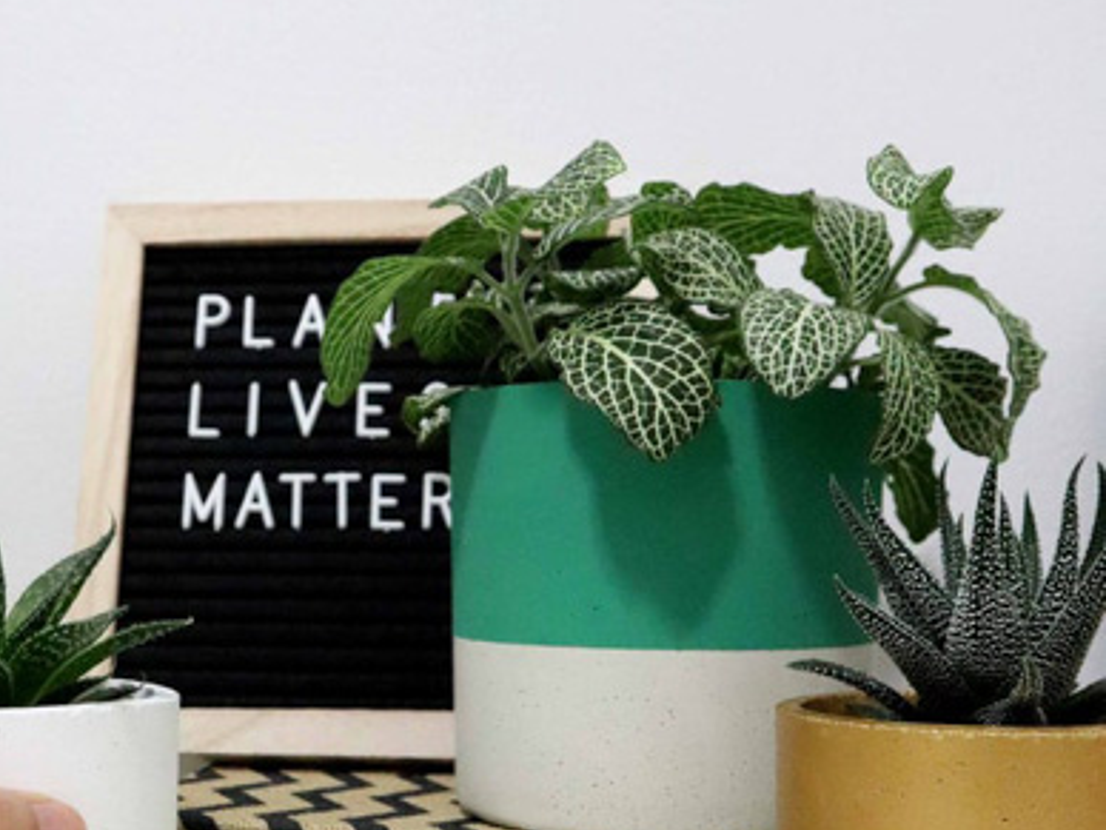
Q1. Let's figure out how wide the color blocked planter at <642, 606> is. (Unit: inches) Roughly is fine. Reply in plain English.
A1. The color blocked planter at <642, 606> is roughly 4 in across.

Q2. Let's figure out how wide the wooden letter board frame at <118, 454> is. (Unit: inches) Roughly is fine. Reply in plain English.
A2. The wooden letter board frame at <118, 454> is roughly 6 in across.

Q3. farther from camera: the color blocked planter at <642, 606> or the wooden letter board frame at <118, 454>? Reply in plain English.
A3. Of the color blocked planter at <642, 606> and the wooden letter board frame at <118, 454>, the camera is farther from the wooden letter board frame.

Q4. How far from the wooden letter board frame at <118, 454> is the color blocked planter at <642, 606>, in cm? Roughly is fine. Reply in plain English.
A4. A straight line from the color blocked planter at <642, 606> to the wooden letter board frame at <118, 454> would be 19 cm long.

